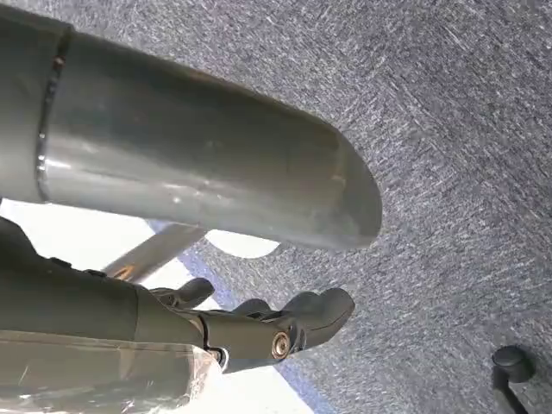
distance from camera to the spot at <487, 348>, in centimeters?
75.4 centimeters.
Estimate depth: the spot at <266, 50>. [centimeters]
69.0 centimeters.
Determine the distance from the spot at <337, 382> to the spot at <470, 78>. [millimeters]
859 millimeters.
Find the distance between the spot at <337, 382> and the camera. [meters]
1.063 meters.
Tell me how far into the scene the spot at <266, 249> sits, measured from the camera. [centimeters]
93.5 centimeters.
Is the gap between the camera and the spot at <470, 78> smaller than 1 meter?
Yes.
